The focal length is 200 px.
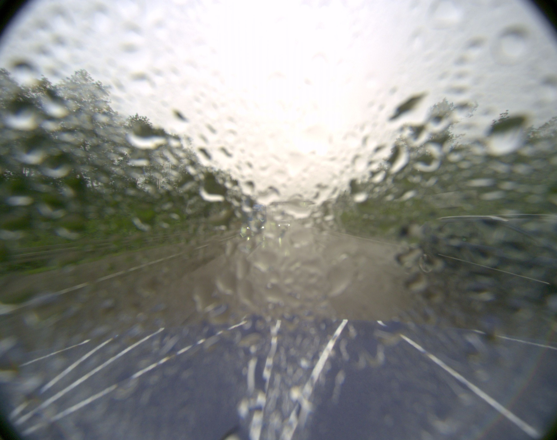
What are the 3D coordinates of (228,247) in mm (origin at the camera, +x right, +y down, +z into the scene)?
(-3457, 1709, 13220)

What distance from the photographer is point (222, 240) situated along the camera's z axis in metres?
17.7

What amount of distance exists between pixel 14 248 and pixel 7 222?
98.9ft

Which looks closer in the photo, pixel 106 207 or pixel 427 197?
pixel 427 197

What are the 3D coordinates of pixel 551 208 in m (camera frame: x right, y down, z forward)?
(7.26, -0.37, 5.22)

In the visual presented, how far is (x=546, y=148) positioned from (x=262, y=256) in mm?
36515

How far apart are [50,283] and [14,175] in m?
47.0

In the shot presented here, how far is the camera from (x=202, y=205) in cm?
4256

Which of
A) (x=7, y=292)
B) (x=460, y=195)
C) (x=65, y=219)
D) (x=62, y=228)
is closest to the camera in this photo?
(x=7, y=292)

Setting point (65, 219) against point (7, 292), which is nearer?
point (7, 292)

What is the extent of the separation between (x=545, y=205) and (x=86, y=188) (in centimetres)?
5053

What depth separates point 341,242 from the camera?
12.8 m

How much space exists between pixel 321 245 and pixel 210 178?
55.3 metres

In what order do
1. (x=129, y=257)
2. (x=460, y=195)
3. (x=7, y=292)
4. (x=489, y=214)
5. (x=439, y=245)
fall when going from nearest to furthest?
(x=439, y=245) < (x=7, y=292) < (x=489, y=214) < (x=129, y=257) < (x=460, y=195)

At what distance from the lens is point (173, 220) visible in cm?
2548

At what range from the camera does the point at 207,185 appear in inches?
2297

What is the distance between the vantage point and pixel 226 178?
68.0 m

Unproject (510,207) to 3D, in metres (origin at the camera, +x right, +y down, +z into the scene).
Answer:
(7.27, -0.48, 6.16)

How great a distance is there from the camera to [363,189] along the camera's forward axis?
7437 centimetres

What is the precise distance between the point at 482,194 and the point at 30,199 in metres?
59.3

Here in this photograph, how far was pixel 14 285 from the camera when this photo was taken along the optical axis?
6.02m

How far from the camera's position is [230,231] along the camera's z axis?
32443 mm
